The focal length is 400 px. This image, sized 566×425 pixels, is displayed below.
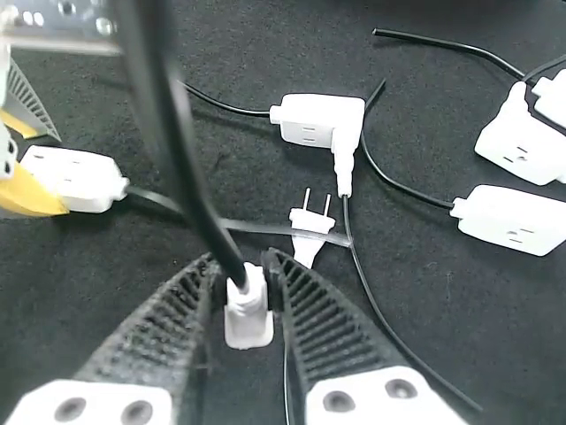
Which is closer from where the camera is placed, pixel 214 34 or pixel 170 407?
pixel 170 407

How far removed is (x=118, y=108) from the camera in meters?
0.264

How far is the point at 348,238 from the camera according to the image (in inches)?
8.76

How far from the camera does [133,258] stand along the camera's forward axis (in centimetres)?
21.6

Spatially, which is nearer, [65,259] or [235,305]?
[235,305]

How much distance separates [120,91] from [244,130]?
90 millimetres

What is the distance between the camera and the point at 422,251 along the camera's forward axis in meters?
0.221

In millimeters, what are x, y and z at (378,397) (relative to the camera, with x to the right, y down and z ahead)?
(19, 35, 75)

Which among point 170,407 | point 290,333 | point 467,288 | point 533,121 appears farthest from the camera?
point 533,121

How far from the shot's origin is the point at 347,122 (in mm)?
227

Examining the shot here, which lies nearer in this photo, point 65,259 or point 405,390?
point 405,390

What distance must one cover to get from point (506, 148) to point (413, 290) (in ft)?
0.342

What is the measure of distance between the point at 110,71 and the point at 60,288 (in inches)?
6.04

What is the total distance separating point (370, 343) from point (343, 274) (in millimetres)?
125

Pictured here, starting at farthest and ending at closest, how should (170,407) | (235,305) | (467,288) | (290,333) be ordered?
(467,288) → (235,305) → (290,333) → (170,407)

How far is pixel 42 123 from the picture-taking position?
22.0 cm

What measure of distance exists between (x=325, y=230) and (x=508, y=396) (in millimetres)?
115

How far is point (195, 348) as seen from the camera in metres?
0.088

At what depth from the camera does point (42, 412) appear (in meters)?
0.070

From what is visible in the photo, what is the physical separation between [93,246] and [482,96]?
10.39 inches

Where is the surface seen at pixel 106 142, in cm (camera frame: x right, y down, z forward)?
(-10.6, -4.0, 25.1)

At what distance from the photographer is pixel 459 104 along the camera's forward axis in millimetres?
270

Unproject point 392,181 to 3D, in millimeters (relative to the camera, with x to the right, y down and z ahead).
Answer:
(68, -15, 238)
